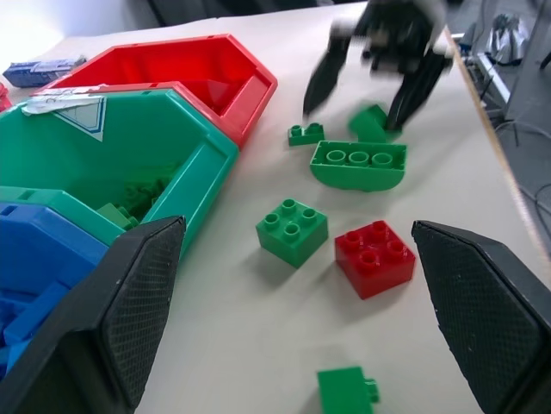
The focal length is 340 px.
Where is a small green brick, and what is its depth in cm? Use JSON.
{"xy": [347, 389], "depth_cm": 13.8}
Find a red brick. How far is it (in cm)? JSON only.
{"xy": [375, 258], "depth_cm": 17.5}
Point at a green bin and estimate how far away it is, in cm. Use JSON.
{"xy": [207, 159], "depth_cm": 23.4}
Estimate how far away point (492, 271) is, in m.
0.068
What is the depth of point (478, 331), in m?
0.071
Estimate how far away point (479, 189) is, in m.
0.228
